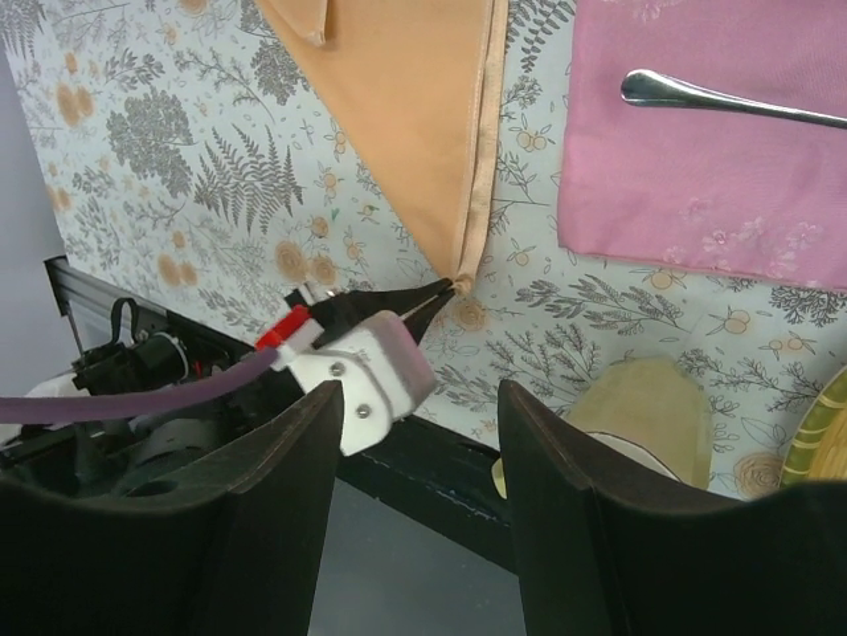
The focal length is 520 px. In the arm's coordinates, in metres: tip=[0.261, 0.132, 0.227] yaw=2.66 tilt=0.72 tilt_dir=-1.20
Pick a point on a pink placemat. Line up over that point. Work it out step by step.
Pink placemat: at (702, 191)
Spot straight below the gripper: (612, 237)
Offset right in the image ≈ 0.041 m
Offset up in the image ≈ 0.029 m
Image right, in the arm's axes = (cos(yaw), sin(yaw)) = (cos(2.66), sin(2.66)) = (-0.886, 0.463)
Image up, in the arm's axes = (-sin(yaw), cos(yaw)) = (-0.463, -0.886)
Move = offset right × image right + offset up × image up = 0.041 × (-0.886, 0.463) + 0.029 × (-0.463, -0.886) = (-0.050, -0.007) m
Target = tip + move = (0.261, 0.132) + (-0.050, -0.007) = (0.211, 0.125) m
Length of the move = √((-0.050)² + (-0.007)²) = 0.050 m
Lined up to begin with (within 0.02 m)? 0.050 ≥ 0.02, so no
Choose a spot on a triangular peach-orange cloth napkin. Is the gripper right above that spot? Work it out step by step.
Triangular peach-orange cloth napkin: at (406, 72)
Spot straight below the gripper: (612, 237)
Offset right in the image ≈ -0.150 m
Offset up in the image ≈ 0.089 m
Image right, in the arm's axes = (cos(yaw), sin(yaw)) = (cos(2.66), sin(2.66)) = (-0.886, 0.463)
Image up, in the arm's axes = (-sin(yaw), cos(yaw)) = (-0.463, -0.886)
Move = offset right × image right + offset up × image up = -0.150 × (-0.886, 0.463) + 0.089 × (-0.463, -0.886) = (0.092, -0.148) m
Target = tip + move = (0.261, 0.132) + (0.092, -0.148) = (0.353, -0.016) m
Length of the move = √(0.092² + (-0.148)²) = 0.174 m
Lined up (within 0.02 m)? 0.174 ≥ 0.02, so no
